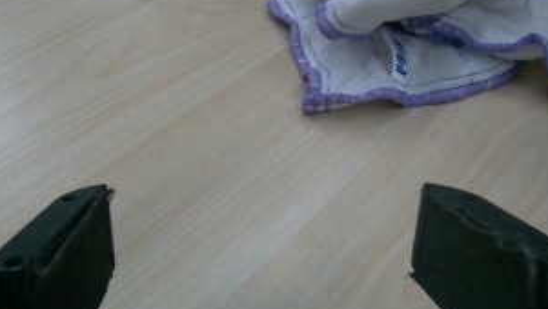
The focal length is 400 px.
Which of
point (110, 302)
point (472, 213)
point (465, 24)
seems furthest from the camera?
point (465, 24)

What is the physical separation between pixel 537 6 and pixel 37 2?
0.289 m

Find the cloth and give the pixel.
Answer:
(430, 31)

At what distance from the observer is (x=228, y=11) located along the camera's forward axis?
9.72 inches

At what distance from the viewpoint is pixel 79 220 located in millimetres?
76

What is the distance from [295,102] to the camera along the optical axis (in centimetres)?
19.6

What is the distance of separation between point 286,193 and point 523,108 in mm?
129

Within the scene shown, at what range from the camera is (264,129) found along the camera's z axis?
0.600 feet

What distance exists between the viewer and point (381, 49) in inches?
8.01

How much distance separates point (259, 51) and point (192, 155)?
3.22 inches

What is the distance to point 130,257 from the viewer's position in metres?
0.136

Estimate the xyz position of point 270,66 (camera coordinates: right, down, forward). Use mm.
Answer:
(-2, -47, 214)

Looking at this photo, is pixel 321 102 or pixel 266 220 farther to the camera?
pixel 321 102

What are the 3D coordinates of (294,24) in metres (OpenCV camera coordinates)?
(0.011, -0.073, 0.229)

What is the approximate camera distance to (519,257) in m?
0.067

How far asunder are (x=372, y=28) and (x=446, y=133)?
59 mm

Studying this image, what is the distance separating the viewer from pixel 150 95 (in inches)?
7.60

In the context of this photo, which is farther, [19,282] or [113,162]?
[113,162]
